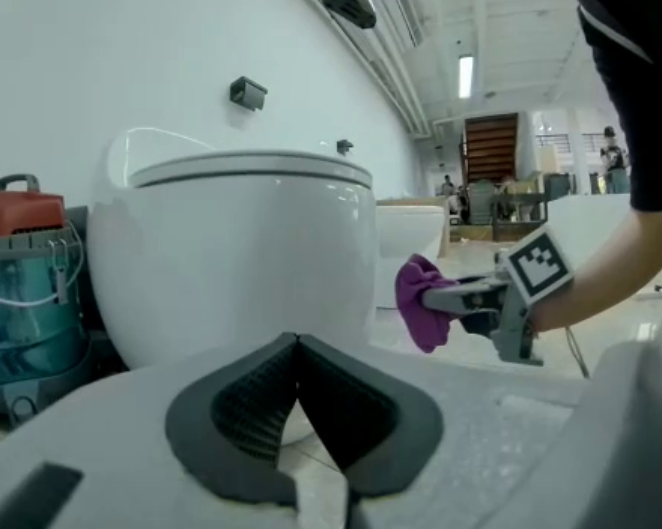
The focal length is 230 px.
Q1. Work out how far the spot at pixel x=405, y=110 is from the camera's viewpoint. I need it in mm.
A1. 3648 millimeters

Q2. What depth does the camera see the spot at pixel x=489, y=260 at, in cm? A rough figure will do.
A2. 204 centimeters

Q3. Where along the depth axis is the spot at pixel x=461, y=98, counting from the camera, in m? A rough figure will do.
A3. 3.40 meters

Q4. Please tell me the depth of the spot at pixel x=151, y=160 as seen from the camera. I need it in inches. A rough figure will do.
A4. 15 inches

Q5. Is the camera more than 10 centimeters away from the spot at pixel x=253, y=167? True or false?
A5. true

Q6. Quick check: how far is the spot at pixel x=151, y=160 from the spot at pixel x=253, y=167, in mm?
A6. 414 millimeters

